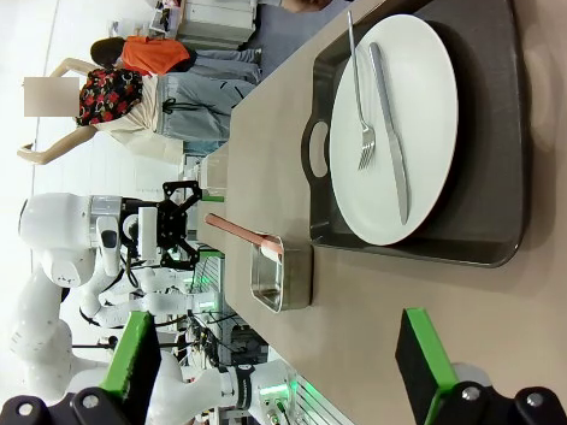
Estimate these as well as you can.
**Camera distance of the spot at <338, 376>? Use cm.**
60 cm

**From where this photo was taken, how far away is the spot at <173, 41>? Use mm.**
4060 mm

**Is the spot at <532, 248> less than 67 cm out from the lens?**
yes

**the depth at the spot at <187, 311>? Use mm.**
2311 mm

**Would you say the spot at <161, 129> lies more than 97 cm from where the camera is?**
yes

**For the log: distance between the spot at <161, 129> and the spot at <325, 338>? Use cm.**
153 cm

